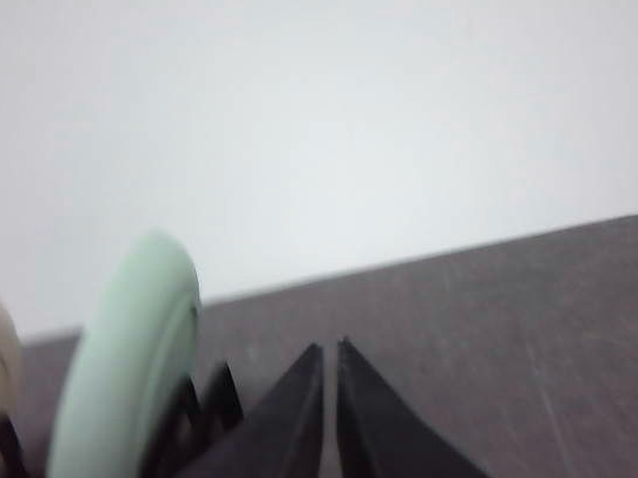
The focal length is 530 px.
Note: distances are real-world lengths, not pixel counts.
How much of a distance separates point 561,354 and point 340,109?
1.309ft

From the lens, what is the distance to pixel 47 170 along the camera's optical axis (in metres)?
0.721

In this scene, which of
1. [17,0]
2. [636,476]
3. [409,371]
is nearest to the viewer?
[636,476]

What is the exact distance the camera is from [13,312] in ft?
2.574

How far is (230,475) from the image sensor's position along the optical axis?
0.074 meters

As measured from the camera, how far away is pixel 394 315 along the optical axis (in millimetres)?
590

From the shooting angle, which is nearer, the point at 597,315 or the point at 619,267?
the point at 597,315

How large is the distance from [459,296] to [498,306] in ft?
0.166

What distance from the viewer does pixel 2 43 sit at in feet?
2.200

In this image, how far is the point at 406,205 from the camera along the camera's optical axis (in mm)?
728

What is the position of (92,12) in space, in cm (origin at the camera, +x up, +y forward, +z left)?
(27.7, 65.7, 27.6)

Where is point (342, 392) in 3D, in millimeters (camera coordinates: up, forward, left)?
(-29, 102, -5)

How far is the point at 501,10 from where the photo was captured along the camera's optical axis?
645mm

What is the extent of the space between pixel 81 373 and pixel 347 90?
0.515 meters

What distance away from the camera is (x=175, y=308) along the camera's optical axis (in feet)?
1.030

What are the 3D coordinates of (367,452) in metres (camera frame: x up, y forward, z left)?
(-0.032, 0.080, -0.007)

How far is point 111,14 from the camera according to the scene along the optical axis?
657 mm

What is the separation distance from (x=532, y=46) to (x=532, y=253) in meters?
0.257

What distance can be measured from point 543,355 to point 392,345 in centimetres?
13.9

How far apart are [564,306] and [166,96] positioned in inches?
20.77

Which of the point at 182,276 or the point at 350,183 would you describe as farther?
the point at 350,183

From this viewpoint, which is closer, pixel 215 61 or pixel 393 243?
pixel 215 61

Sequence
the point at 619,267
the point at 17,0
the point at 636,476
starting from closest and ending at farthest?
1. the point at 636,476
2. the point at 619,267
3. the point at 17,0
